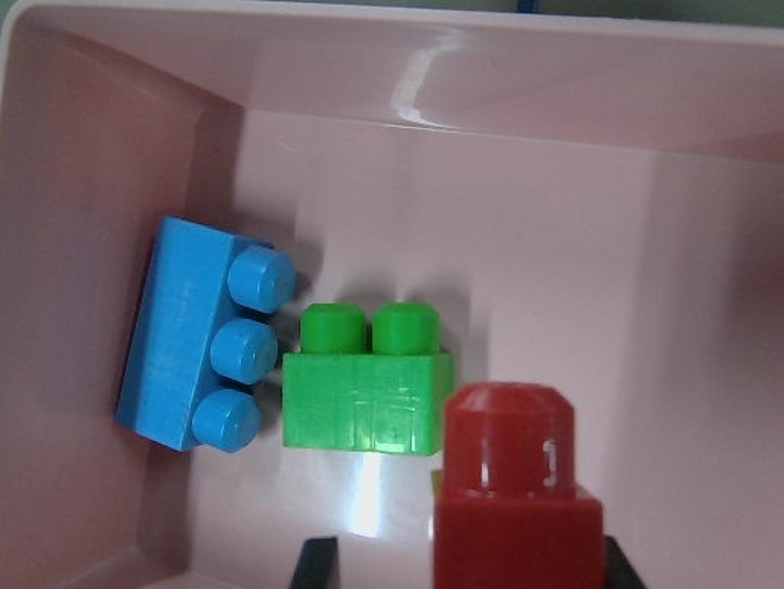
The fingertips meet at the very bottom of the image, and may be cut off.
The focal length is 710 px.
1. How much more must the gripper move forward for its fingers to be level with the pink box at [638, 211]?
(A) 340 millimeters
(B) 559 millimeters
(C) 206 millimeters
(D) 125 millimeters
(D) 125 millimeters
2. What's the depth of the green block at [350, 402] in this frame?
(A) 609 millimeters
(B) 277 millimeters
(B) 277 millimeters
3. which direction should the robot hand go, and how much, to face the pink box at [638, 211] straight on
(A) left 78 millimeters; down 86 millimeters
(B) left 78 millimeters; up 86 millimeters
(C) right 78 millimeters; up 86 millimeters
(D) right 78 millimeters; down 86 millimeters
(C) right 78 millimeters; up 86 millimeters
4. how far do the fingers have to go forward to get to the blue block at [205, 345]
(A) 144 millimeters
(B) 974 millimeters
(C) 515 millimeters
(D) 273 millimeters
(A) 144 millimeters
5. To get the tool pointing straight at the red block at [519, 554], which way do I go and by how much (mm)?
right 10 millimeters; up 14 millimeters
6. Please say if the green block at [350, 402] is on the left or right of the tool.
(A) left
(B) right
(A) left
